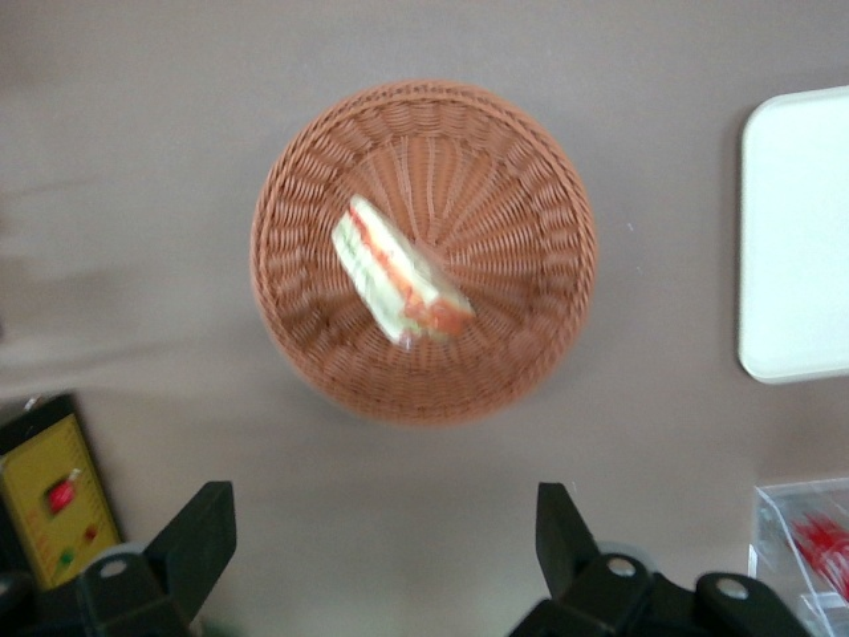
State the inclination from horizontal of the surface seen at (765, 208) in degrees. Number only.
1

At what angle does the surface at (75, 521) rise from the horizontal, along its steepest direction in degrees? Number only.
90

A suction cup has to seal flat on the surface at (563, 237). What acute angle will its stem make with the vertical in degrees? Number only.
60

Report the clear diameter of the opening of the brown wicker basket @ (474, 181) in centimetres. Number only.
27.4

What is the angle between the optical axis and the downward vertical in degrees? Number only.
13

